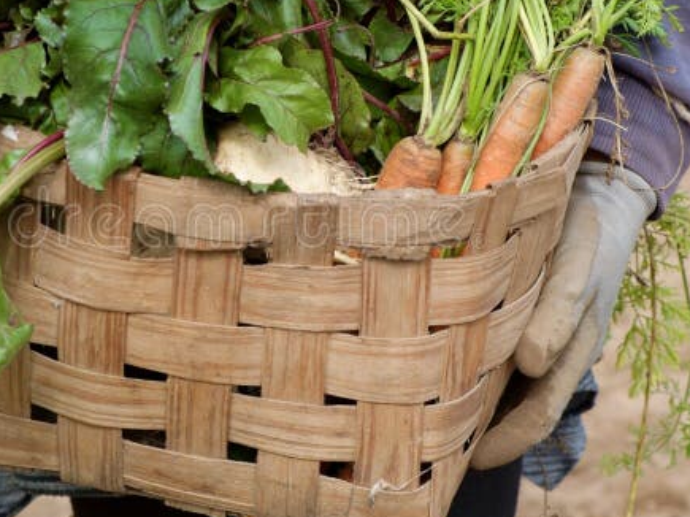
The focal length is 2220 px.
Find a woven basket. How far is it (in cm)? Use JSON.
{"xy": [264, 341], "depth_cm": 120.0}
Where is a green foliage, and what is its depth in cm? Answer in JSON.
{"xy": [679, 335], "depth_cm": 156.5}
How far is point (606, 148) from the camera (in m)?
1.391
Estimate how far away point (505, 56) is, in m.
1.343
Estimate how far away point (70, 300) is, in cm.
121.4
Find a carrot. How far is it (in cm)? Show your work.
Position in the image: (511, 130)
Endpoints: (476, 191), (538, 78)
Size in the image = √((538 - 476)² + (191 - 78)²) = 129 px
True size ≈ 7.6 cm
Depth = focal length × true size / size in the image = 2220 × 7.6 / 129 = 130.8 cm
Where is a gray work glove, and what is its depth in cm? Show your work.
Position in the image: (571, 306)
Endpoints: (508, 462), (625, 173)
Size in the image = √((625 - 508)² + (462 - 173)²) = 312 px
True size ≈ 19.0 cm
Depth = focal length × true size / size in the image = 2220 × 19.0 / 312 = 135.2 cm
